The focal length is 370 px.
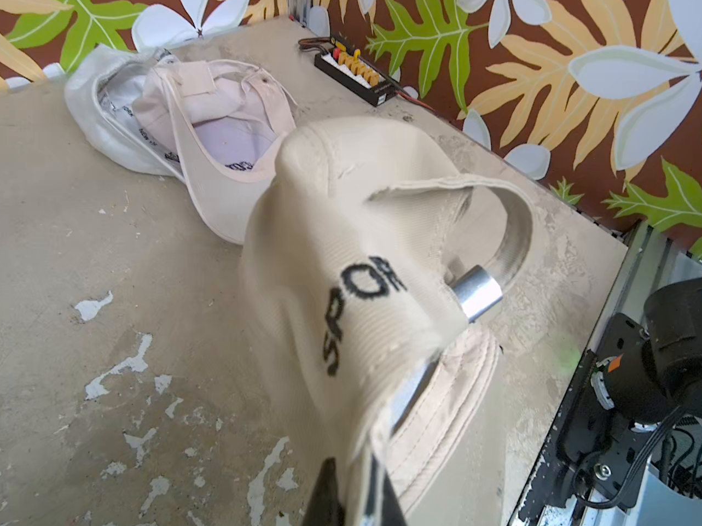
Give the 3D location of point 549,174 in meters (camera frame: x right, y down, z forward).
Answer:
(0.334, -0.138, 0.619)

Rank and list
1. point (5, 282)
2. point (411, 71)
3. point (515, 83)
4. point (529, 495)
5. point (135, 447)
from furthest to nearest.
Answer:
point (411, 71) > point (515, 83) > point (5, 282) > point (529, 495) > point (135, 447)

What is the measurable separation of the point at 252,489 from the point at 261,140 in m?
0.365

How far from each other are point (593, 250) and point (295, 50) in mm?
567

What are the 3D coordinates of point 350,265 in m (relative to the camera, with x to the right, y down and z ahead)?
(0.000, 0.001, 0.101)

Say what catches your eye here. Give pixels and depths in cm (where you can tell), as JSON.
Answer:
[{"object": "curved back strap", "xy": [518, 226], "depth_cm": 18.2}, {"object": "silver metal buckle", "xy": [480, 293]}]

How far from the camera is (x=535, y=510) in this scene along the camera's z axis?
0.303 m

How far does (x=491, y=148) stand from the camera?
0.667 meters

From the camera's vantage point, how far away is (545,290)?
446 millimetres

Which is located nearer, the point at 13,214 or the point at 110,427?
the point at 110,427

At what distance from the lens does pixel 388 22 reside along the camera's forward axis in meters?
0.680

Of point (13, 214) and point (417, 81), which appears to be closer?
point (13, 214)

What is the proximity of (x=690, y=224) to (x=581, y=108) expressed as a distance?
0.718ft

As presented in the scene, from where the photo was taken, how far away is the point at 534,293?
1.441ft

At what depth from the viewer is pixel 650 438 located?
0.332m

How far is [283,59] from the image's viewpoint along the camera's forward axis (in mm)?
636

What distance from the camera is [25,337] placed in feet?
1.013

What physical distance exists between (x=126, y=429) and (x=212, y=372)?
0.072 m
